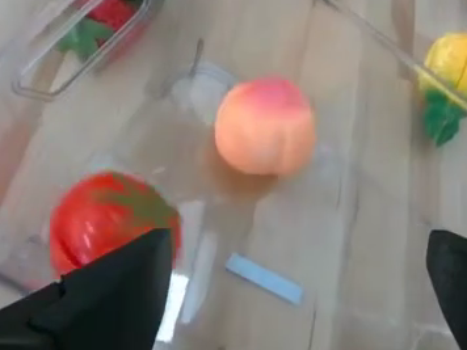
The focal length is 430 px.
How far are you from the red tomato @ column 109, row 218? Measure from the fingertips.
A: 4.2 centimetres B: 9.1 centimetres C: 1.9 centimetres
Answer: B: 9.1 centimetres
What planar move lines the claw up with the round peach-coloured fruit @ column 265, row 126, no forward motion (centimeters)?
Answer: 0.9 centimetres to the left, then 0.6 centimetres up
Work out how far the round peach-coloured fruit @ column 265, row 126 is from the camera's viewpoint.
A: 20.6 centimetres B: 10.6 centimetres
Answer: A: 20.6 centimetres
